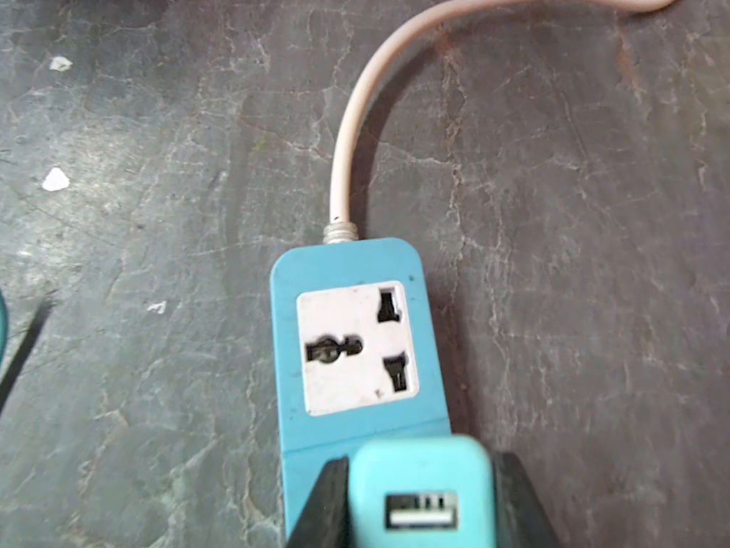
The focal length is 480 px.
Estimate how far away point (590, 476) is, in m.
0.177
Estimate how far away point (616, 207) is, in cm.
22.3
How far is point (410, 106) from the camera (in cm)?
21.9
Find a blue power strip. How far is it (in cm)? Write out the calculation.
Location: (321, 436)
Edges: (277, 391), (441, 378)
Apparent size = sqrt((441 - 277)**2 + (391 - 378)**2) = 165 px
True size ~ 4.8 cm
Depth = focal length * true size / apparent size = 480 * 4.8 / 165 = 14.0 cm
